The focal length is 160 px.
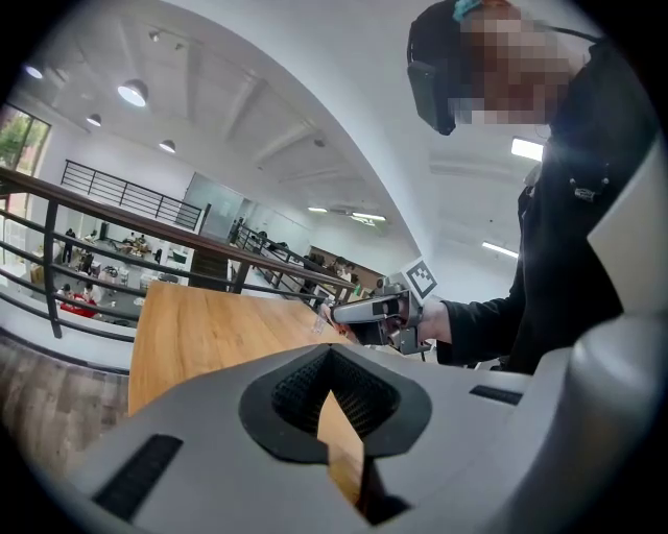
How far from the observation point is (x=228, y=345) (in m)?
0.44

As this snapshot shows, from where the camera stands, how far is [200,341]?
391 mm

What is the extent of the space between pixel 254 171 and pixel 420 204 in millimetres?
5373

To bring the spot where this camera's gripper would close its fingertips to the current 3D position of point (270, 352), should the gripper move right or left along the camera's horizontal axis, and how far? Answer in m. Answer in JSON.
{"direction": "left", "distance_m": 0.227}

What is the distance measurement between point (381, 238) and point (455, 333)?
16.058 feet

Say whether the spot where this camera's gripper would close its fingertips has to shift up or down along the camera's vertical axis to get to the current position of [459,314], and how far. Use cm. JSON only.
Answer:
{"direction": "down", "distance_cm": 3.3}

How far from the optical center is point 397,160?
4.840ft

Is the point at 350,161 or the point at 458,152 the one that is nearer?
the point at 350,161

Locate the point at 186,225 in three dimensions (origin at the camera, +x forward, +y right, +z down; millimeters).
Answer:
(4259, -4980, -1420)

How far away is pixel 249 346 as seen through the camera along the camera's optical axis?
495mm

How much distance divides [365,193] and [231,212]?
519.5 cm

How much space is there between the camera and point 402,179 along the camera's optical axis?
1.65m

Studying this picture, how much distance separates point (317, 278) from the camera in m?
1.35

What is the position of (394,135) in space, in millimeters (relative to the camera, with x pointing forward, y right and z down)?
(1319, 668, -1393)

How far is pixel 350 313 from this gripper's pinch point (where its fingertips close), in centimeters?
11.6

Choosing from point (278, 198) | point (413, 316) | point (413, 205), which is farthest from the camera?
point (278, 198)

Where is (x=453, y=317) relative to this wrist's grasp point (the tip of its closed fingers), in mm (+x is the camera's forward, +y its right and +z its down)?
(124, 212, 38)

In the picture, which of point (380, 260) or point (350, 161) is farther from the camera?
point (380, 260)

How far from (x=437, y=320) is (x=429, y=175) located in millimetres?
2830

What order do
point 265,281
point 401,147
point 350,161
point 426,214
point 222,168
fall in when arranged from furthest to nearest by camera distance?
point 222,168
point 265,281
point 426,214
point 401,147
point 350,161

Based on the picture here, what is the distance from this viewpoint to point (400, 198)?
171.2 cm

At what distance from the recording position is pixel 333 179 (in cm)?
396.5

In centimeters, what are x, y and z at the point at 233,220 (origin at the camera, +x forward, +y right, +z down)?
(574.0, -396.5, -188.9)

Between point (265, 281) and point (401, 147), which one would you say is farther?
point (265, 281)

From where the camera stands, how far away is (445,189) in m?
2.32

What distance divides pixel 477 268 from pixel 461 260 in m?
0.44

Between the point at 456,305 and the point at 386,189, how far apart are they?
1523mm
